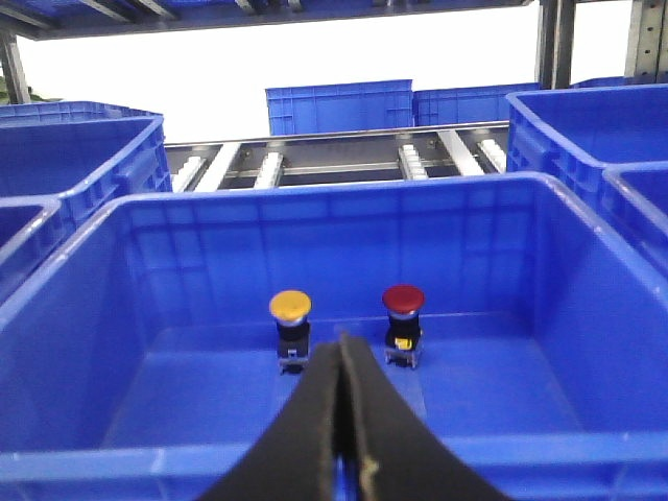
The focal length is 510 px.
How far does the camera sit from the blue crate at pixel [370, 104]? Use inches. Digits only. 59.9
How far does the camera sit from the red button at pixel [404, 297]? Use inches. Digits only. 18.8
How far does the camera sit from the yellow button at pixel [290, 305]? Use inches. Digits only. 18.7
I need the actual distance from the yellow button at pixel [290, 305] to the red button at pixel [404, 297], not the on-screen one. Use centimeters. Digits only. 10.6
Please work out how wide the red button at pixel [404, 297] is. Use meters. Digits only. 0.038
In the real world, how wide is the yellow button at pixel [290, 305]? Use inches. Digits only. 1.5
